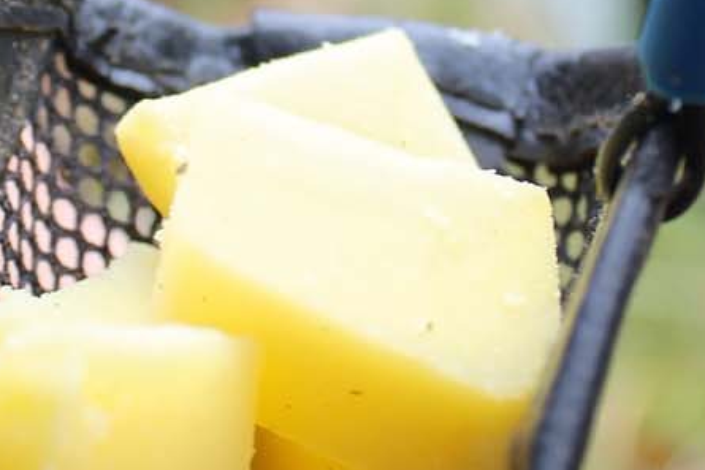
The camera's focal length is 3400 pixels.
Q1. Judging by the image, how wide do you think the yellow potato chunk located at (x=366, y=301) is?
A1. About 2.7 centimeters, judging by the image.

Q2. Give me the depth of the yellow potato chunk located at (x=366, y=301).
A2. Maybe 27.5 centimeters.

